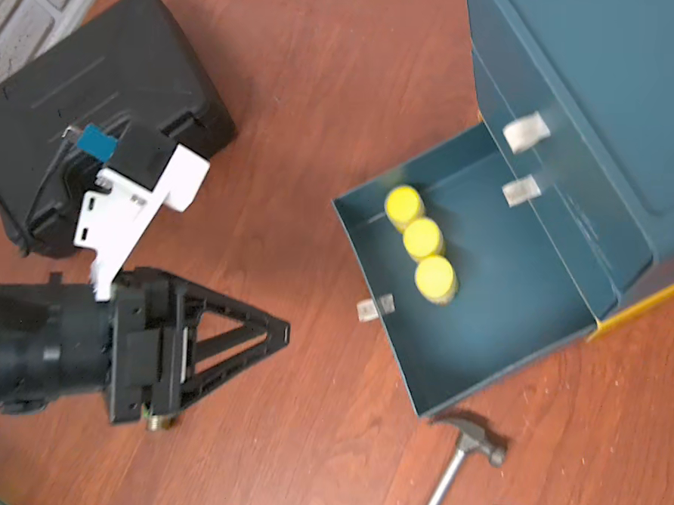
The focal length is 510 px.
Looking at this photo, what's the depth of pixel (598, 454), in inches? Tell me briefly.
The range from the camera to pixel (598, 454) is 14.3 in.
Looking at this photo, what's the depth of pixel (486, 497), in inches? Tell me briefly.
The range from the camera to pixel (486, 497) is 15.1 in.
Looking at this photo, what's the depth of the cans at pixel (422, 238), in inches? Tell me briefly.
The range from the camera to the cans at pixel (422, 238) is 17.2 in.
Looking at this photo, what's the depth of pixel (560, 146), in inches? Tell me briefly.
The range from the camera to pixel (560, 146) is 9.7 in.
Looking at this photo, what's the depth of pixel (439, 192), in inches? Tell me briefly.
The range from the camera to pixel (439, 192) is 18.4 in.
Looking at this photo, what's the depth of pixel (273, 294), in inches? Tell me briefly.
The range from the camera to pixel (273, 294) is 19.5 in.
